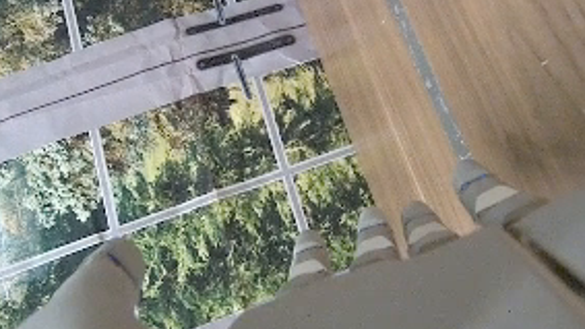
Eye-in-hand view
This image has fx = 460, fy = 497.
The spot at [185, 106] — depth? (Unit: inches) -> I'd say 21.2 inches.
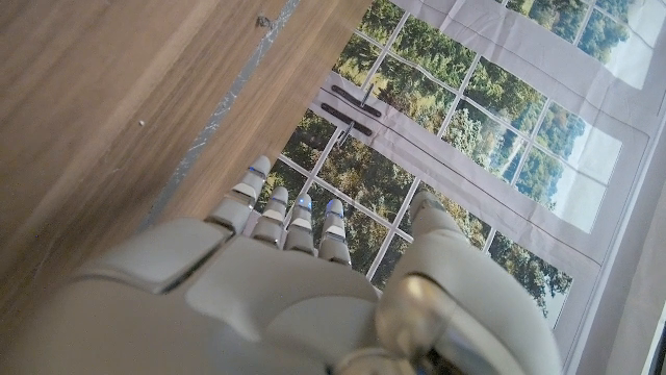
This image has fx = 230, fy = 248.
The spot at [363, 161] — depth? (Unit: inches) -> I'd say 19.5 inches.
